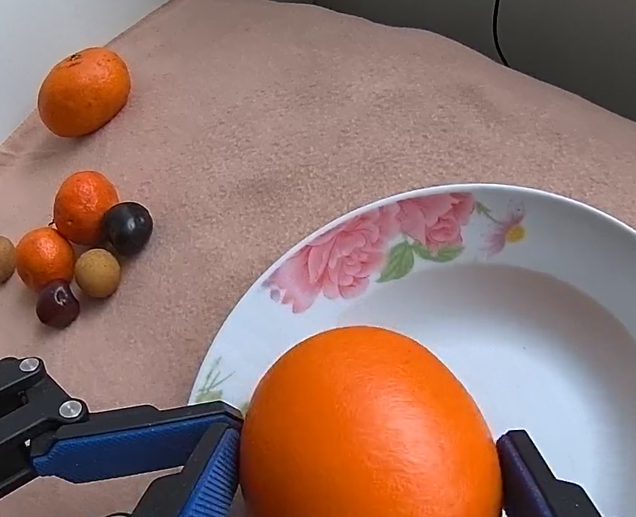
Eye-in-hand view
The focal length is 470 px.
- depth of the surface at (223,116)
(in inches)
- ~10.5 inches
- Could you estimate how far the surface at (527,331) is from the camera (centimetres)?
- ~14.6 centimetres
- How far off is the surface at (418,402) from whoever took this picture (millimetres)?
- ~95 millimetres
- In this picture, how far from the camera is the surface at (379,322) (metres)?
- ~0.159 metres
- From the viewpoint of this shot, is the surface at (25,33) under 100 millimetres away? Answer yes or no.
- no
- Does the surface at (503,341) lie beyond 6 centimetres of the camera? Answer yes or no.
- yes
